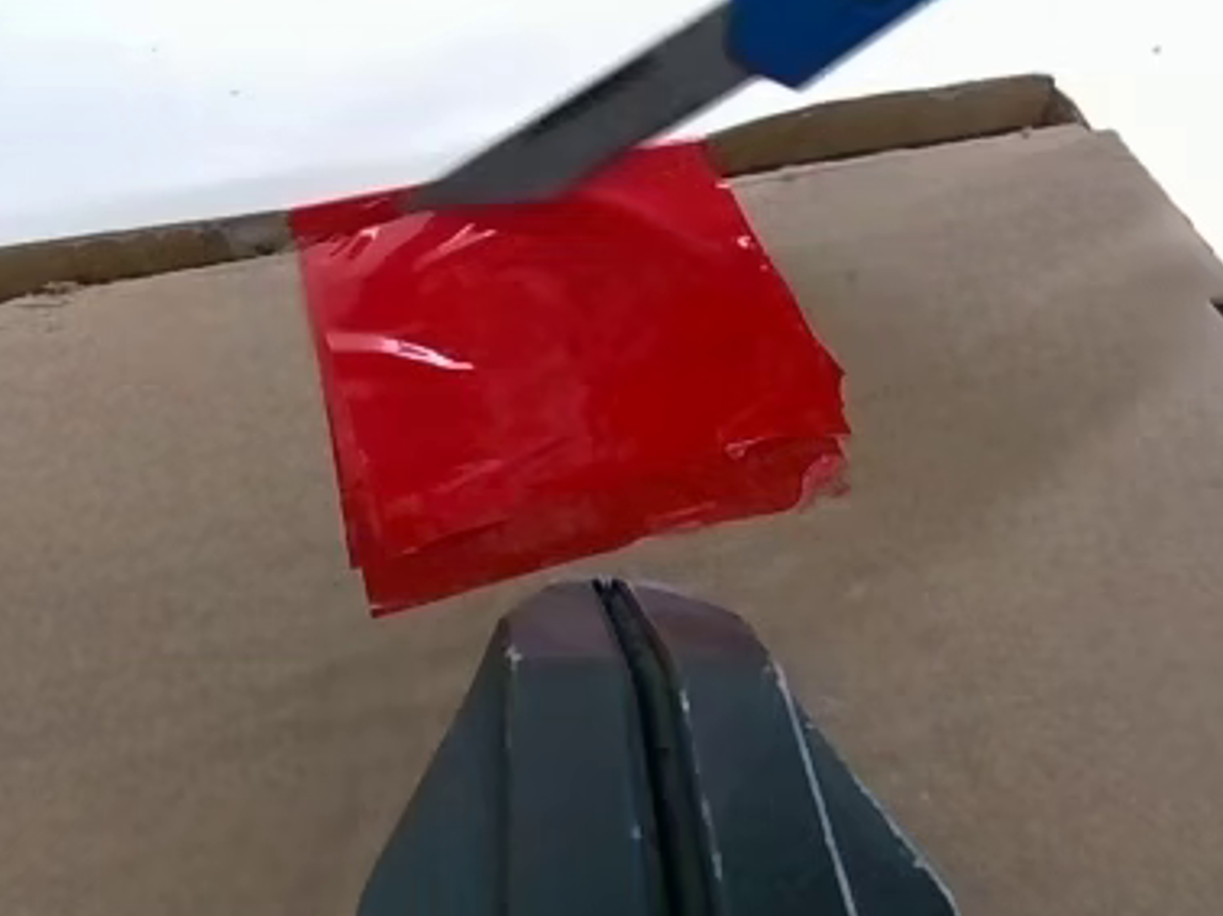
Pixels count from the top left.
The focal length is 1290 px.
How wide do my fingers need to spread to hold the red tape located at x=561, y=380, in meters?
0.047 m
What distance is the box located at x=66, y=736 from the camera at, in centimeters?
10.3 cm
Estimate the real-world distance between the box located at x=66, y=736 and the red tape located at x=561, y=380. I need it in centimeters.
5.4 cm
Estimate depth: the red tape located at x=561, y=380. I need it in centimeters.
12.2 cm
